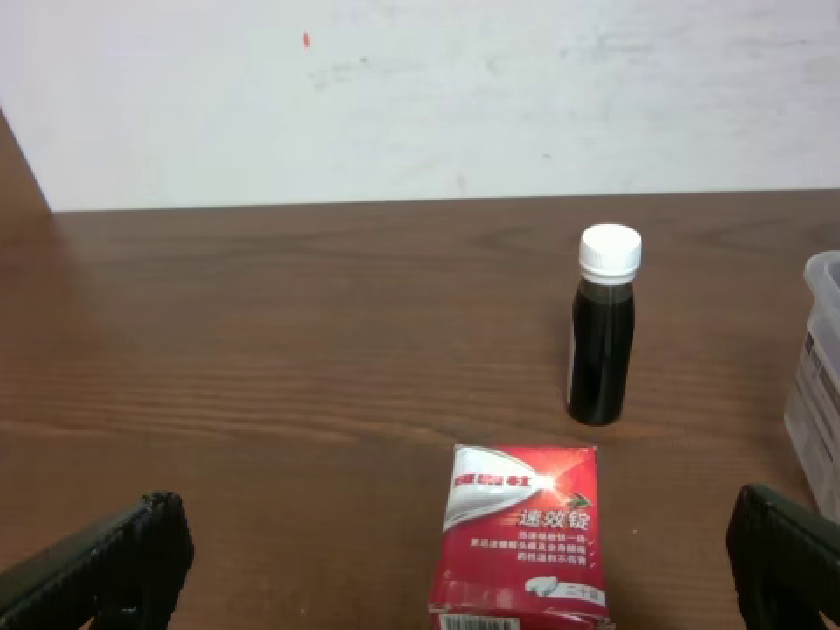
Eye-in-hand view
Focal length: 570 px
What translation, in cm, carries the fingertip point onto the bottle? Express it along the camera axes: x right, y down, z forward.

(8.1, -4.0, 19.3)

